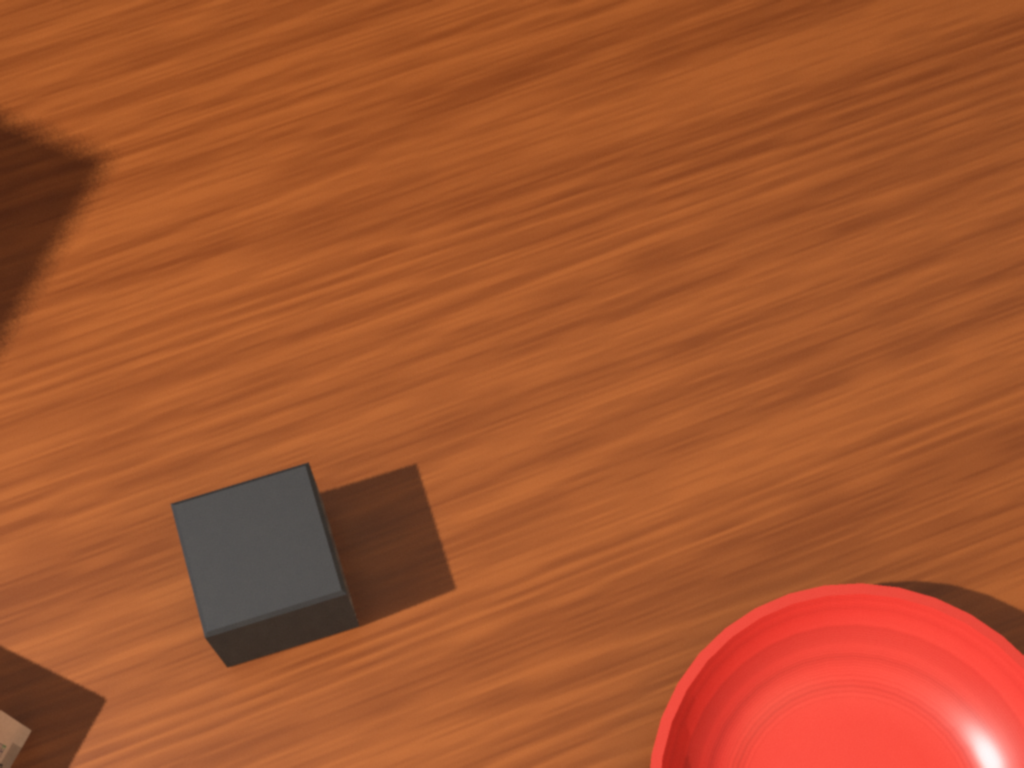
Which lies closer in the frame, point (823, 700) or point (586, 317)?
point (823, 700)

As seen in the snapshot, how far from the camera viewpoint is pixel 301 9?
57.7 cm

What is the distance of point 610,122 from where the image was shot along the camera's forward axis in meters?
0.560

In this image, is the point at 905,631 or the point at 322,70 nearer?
the point at 905,631

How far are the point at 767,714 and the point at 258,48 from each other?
276 millimetres

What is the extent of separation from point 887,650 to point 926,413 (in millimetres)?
80

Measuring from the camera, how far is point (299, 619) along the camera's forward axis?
0.469m

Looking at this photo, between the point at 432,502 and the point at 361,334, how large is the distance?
0.197 feet

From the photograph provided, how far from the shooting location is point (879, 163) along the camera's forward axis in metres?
0.554

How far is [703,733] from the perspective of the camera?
47.2cm

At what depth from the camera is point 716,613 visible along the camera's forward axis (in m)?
0.498

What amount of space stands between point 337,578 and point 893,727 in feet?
0.539

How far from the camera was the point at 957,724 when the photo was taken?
0.480 metres

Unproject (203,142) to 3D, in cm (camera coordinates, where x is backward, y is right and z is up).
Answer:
(-55.8, -10.2, 8.0)

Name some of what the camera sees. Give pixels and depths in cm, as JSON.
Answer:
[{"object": "cube", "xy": [264, 565], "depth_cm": 46.3}]

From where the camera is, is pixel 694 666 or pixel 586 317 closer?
pixel 694 666

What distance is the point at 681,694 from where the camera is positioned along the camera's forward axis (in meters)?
0.464

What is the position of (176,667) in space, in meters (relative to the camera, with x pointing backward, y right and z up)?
(-0.493, -0.098, -0.083)
